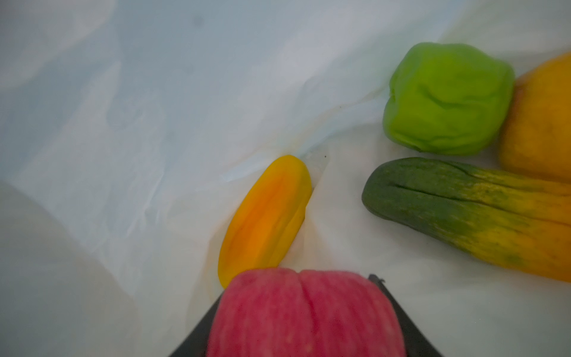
Depth to the red fruit at (305, 315), please. Use meters. That's 0.062 metres.
Estimate the camera's range to the yellow elongated fruit at (268, 216). Use meters. Estimated at 0.173 metres.
Where along the depth axis is the point at (515, 212), counting from the camera? Use meters. It's 0.109 metres away.
Say which is nearer to the lens: the point at (371, 181) or the point at (89, 20). The point at (371, 181) is closest.
What is the depth value of the point at (528, 325)? Use meters. Close to 0.112 metres.
Can you see whether the point at (323, 185) or the point at (477, 56) is farther from the camera? Farther: the point at (323, 185)
